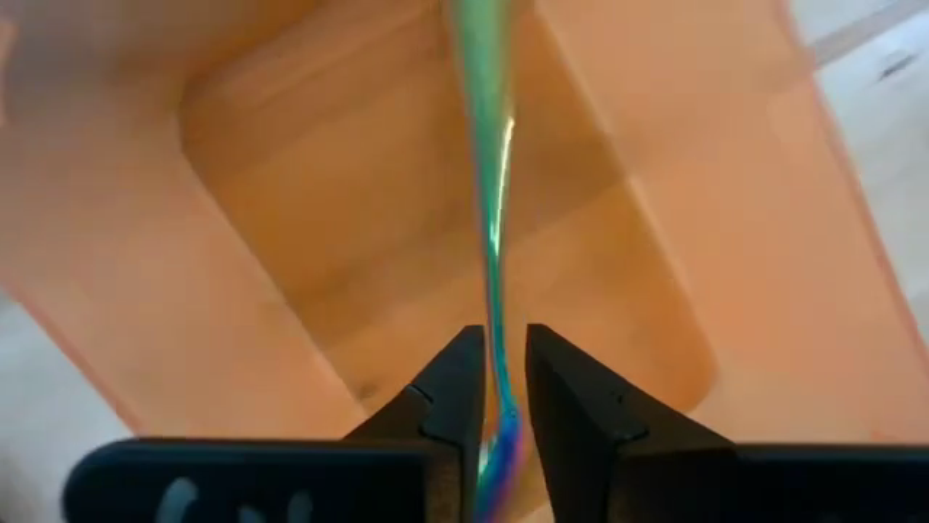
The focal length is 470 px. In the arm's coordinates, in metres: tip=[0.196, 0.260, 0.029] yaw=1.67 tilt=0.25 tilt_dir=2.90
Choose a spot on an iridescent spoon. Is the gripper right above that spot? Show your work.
Iridescent spoon: at (482, 22)
Going straight down, the gripper lands at: (489, 312)
Error right in the image ~ -0.003 m
Error up in the image ~ 0.086 m
Image right, in the arm's axes = (cos(yaw), sin(yaw)) = (cos(1.67), sin(1.67)) = (-0.099, 0.995)
Image up, in the arm's axes = (-sin(yaw), cos(yaw)) = (-0.995, -0.099)
Move = error right * image right + error up * image up = -0.003 * (-0.099, 0.995) + 0.086 * (-0.995, -0.099) = (-0.085, -0.011) m
New position = tip + move = (0.196, 0.260) + (-0.085, -0.011) = (0.111, 0.249) m
Distance to move = sqrt((-0.085)**2 + (-0.011)**2) = 0.086 m
Lined up (within 0.02 m)? 0.086 >= 0.02, so no
